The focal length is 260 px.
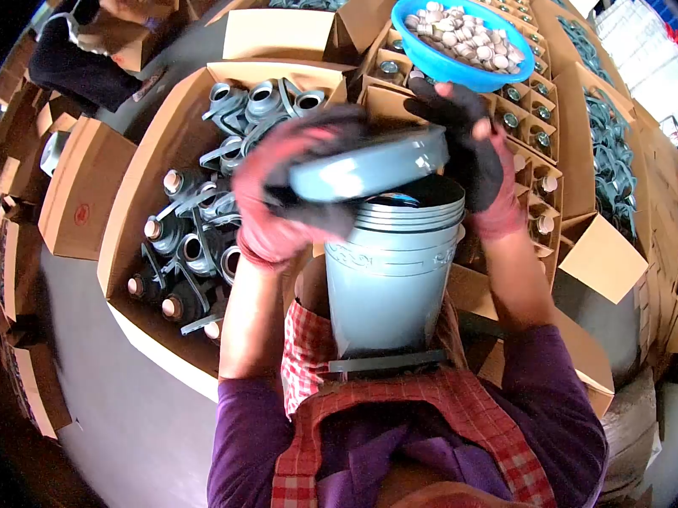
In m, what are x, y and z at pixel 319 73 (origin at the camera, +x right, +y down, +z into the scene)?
(-0.052, -0.420, 0.506)

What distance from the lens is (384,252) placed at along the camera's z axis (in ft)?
0.64

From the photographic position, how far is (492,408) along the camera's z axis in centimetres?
18.6

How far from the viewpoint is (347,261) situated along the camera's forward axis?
0.21 m

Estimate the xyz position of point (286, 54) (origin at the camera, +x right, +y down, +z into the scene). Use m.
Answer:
(-0.172, -0.617, 0.630)

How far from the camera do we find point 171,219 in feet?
1.85

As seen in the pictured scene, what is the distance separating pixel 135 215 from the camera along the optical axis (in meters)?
0.51

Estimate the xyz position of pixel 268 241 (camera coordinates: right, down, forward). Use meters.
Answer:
(-0.053, -0.009, 0.192)

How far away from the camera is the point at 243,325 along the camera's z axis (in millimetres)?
250

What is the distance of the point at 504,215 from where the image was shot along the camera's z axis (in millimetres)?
223

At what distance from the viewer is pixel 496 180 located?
19.3 cm

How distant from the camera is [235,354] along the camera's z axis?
259 mm
